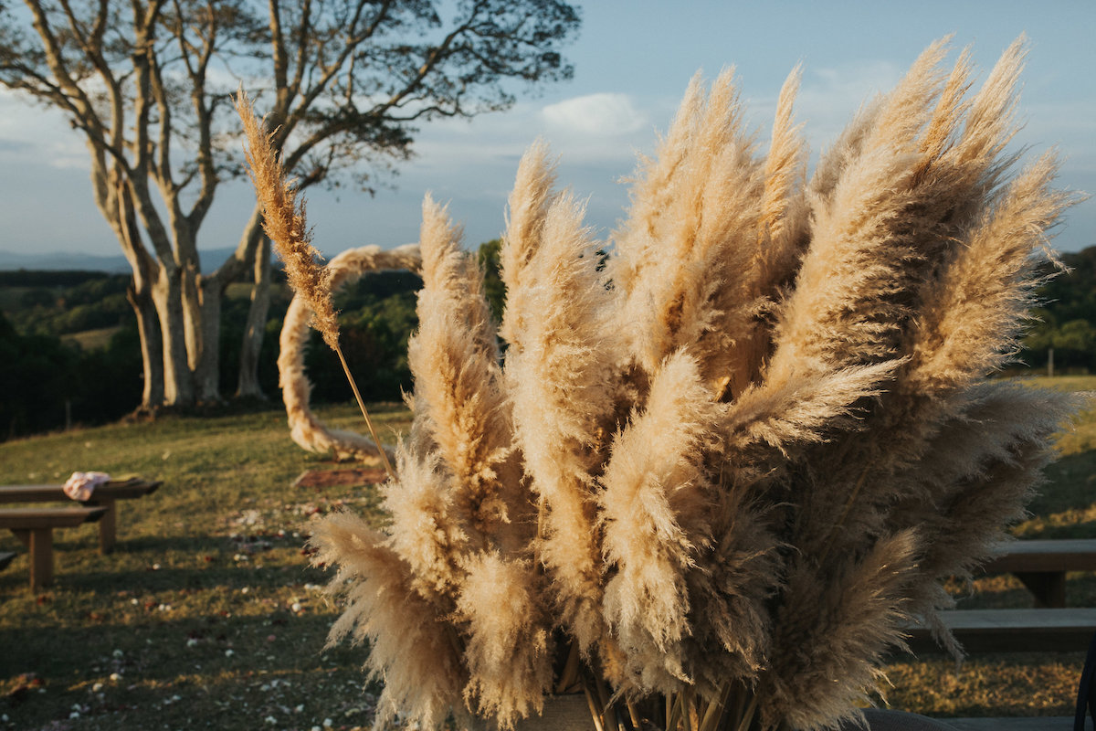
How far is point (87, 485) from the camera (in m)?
5.59
